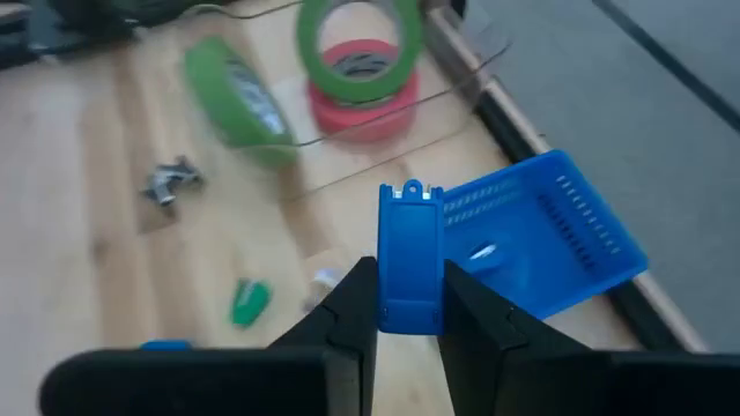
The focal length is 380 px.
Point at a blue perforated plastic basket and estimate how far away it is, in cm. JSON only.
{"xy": [555, 232], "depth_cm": 33.4}
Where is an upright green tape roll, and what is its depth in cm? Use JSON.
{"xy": [237, 93], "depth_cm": 28.2}
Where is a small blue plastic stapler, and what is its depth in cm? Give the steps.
Pixel: (411, 260)
Edge pixels: (410, 182), (410, 334)
Size in pixels = 334 - 182 = 152 px
True size: about 4.2 cm
Distance from the camera = focal length * true size / size in pixels = 380 * 4.2 / 152 = 10.5 cm
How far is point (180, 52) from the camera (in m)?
0.46
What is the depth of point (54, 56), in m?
0.44
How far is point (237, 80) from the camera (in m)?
0.30
